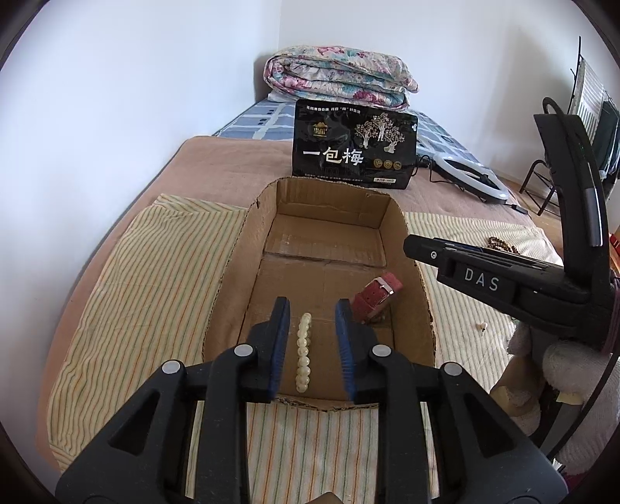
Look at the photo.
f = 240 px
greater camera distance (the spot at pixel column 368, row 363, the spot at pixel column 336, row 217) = spot at pixel column 336, row 217
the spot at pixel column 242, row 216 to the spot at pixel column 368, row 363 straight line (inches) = 12
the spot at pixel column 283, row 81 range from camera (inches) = 36
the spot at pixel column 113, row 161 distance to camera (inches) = 11
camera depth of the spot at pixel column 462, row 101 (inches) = 49
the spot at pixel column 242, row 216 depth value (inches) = 13
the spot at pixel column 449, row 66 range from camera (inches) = 43
